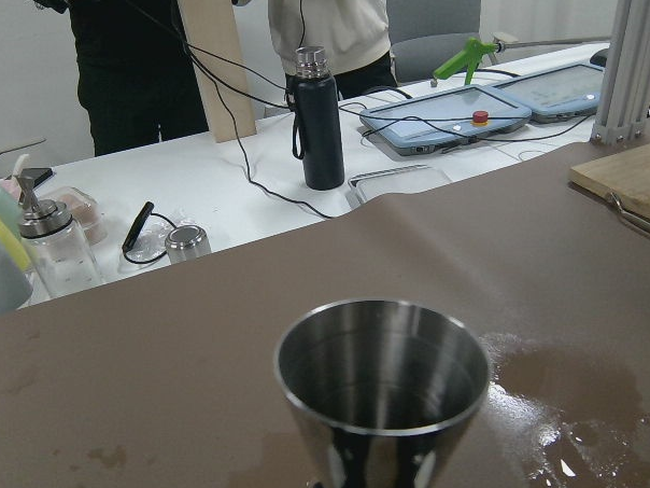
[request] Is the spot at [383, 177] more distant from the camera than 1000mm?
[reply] no
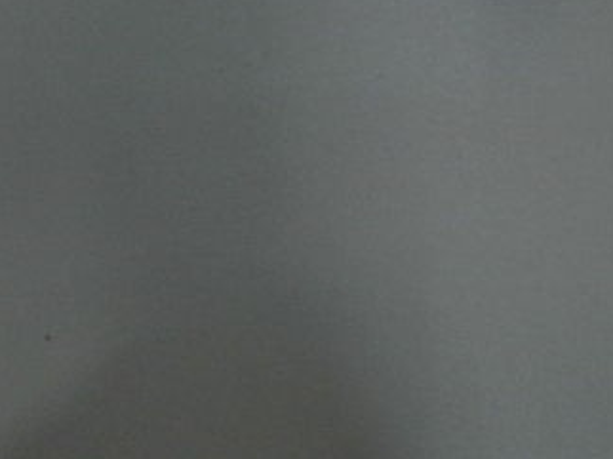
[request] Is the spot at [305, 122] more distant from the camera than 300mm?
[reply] yes
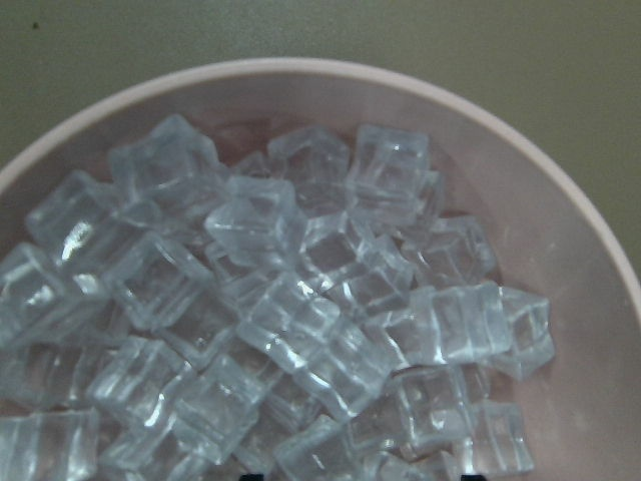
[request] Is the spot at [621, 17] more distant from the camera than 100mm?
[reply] yes
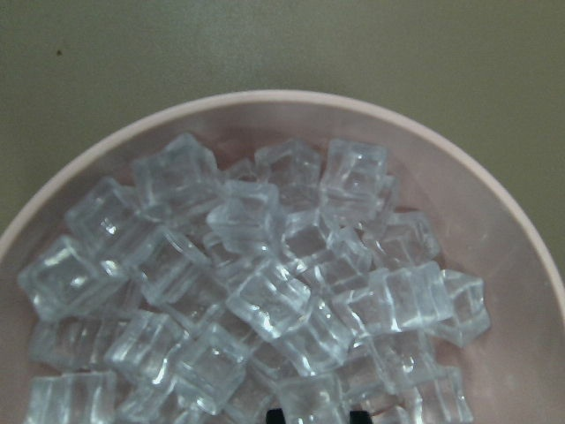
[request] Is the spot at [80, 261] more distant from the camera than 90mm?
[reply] yes
